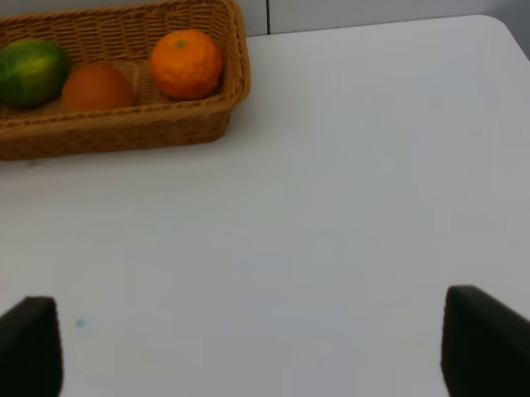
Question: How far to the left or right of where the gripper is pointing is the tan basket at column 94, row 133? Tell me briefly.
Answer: Looks like 13.3 centimeters to the left.

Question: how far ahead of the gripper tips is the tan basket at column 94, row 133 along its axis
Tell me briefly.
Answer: 40.9 centimeters in the pointing direction.

